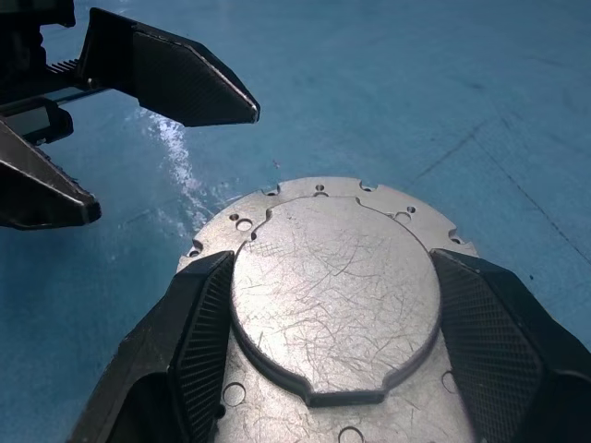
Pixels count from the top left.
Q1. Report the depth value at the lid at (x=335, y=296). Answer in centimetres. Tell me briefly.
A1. In this image, the depth of the lid at (x=335, y=296) is roughly 9.1 cm.

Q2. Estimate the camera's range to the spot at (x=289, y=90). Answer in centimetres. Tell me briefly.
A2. Seen from the camera, the spot at (x=289, y=90) lies at a depth of 23.0 cm.

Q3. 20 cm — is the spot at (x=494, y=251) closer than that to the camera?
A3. Yes.

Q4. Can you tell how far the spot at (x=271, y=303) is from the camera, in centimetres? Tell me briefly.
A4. From where the picture was taken, the spot at (x=271, y=303) is about 9.1 cm away.

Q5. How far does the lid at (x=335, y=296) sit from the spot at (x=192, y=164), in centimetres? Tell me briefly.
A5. From the spot at (x=192, y=164) to the lid at (x=335, y=296) it is 12.9 cm.

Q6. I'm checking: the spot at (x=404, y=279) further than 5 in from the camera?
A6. No.

